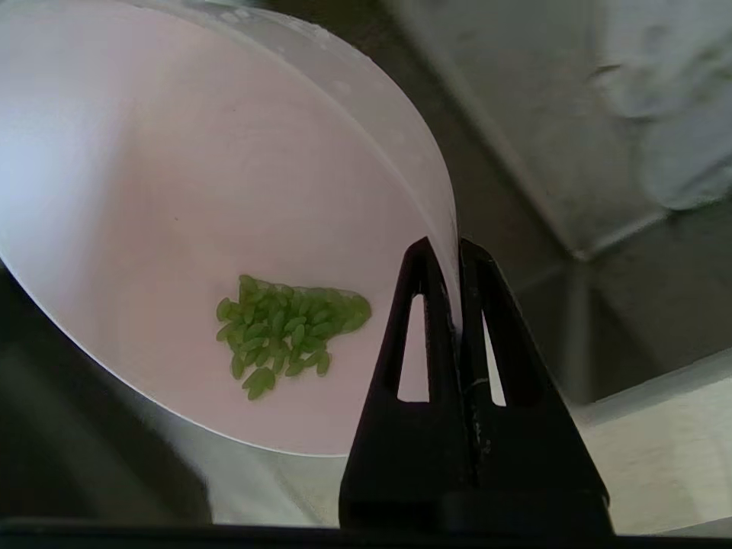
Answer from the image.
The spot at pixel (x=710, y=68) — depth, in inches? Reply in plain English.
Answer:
The camera is separated from the spot at pixel (x=710, y=68) by 14.0 in.
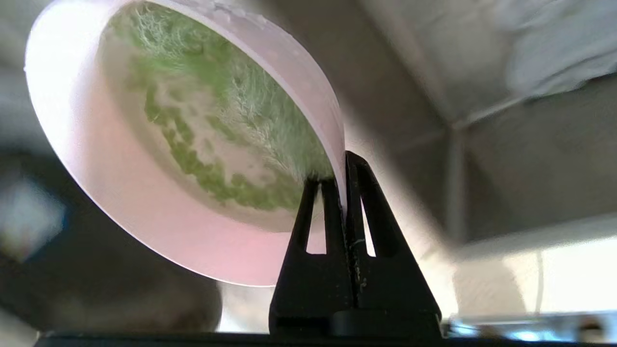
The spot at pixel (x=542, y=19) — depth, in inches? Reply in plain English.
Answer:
The camera is separated from the spot at pixel (x=542, y=19) by 12.4 in.
